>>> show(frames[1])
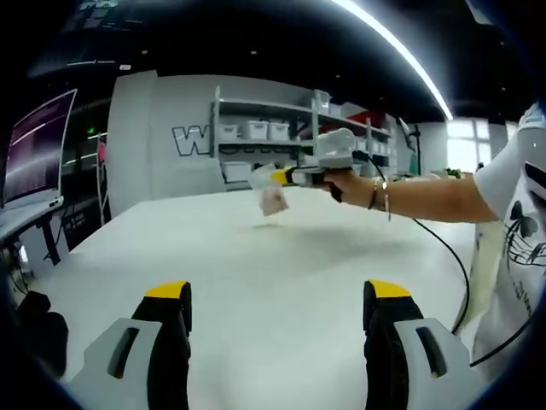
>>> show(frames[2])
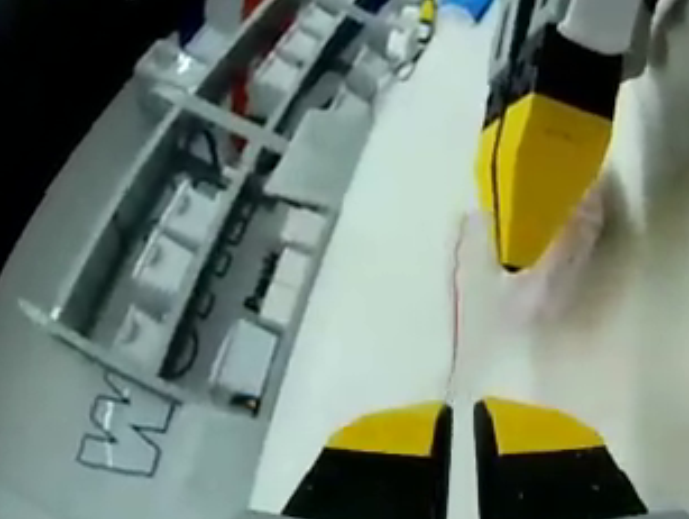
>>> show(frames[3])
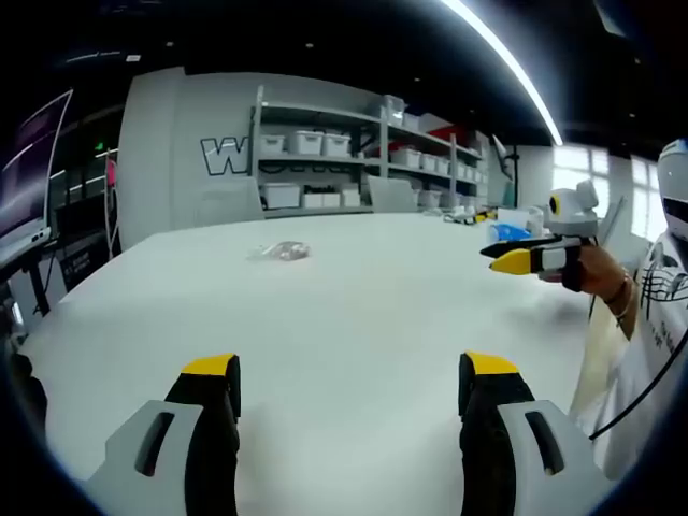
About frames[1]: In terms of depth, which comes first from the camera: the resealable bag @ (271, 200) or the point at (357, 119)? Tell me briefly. The resealable bag @ (271, 200), by the look of it.
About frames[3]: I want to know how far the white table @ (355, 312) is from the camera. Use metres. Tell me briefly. Maybe 0.254 meters.
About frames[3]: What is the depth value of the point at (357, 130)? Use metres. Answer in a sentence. I'd say 3.158 meters.
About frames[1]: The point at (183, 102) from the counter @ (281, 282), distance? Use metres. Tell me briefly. Best guess: 3.370 meters.
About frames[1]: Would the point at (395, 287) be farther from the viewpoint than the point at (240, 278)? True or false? False.
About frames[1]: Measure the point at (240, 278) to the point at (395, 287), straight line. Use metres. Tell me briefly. 0.203 meters
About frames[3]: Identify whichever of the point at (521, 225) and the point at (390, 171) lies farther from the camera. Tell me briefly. Looks like the point at (390, 171).
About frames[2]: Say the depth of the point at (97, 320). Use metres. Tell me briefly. 2.840 meters.
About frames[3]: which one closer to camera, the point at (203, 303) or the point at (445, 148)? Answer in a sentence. The point at (203, 303) is closer to the camera.
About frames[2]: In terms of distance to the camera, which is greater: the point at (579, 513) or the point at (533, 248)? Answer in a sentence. That would be the point at (533, 248).
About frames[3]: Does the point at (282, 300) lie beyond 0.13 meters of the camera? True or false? True.
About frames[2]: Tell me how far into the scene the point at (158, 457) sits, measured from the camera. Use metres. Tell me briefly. 2.796 meters from the camera.
